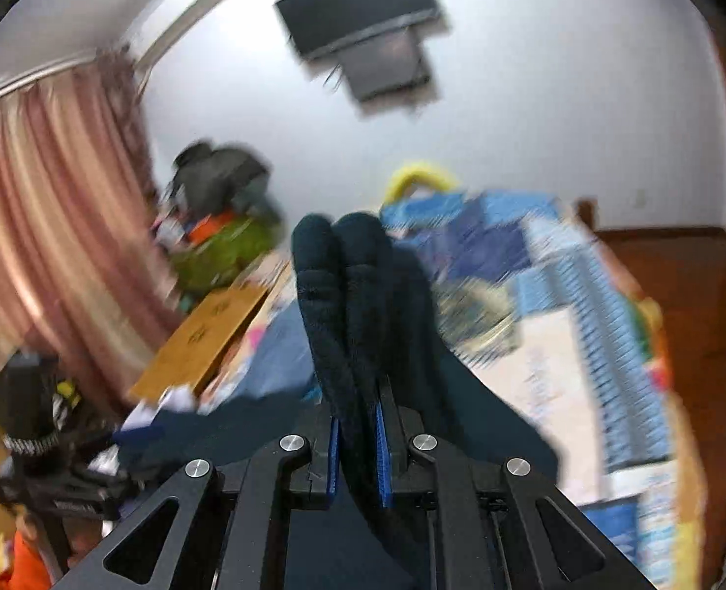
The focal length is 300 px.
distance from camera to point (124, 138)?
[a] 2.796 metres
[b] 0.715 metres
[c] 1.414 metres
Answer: c
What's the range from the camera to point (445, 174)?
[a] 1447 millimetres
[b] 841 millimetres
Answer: a
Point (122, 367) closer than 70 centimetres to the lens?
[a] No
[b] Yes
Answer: a
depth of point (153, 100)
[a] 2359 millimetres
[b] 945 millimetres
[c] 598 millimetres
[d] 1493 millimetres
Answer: d
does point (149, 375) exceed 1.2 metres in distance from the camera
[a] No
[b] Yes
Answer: a
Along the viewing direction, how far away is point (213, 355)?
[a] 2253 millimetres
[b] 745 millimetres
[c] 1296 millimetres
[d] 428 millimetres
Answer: b
